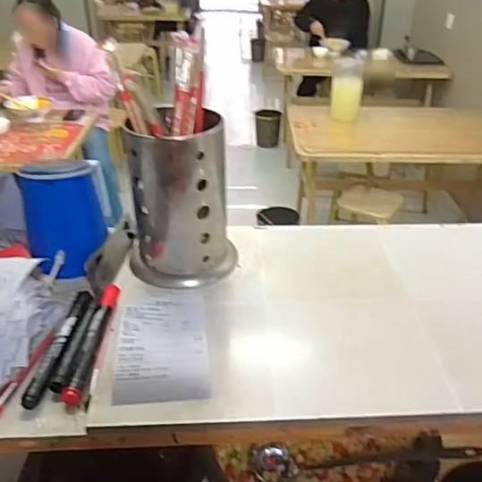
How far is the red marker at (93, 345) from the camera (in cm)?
48.6
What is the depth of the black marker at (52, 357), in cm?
48.5
